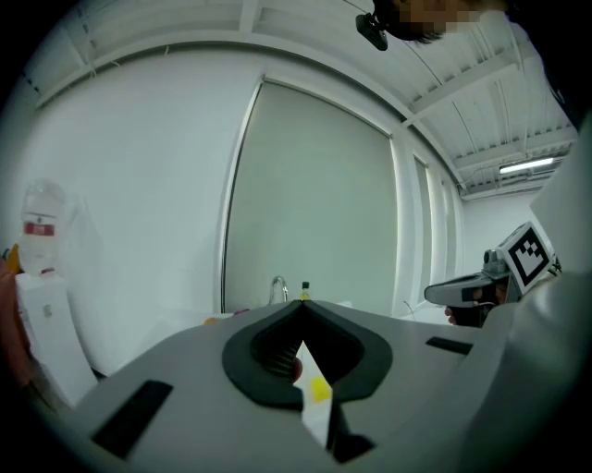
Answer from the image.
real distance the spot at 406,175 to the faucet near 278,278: 167.6 centimetres
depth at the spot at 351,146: 110.3 centimetres
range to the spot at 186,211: 52.0 centimetres
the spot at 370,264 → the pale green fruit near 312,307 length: not in the image
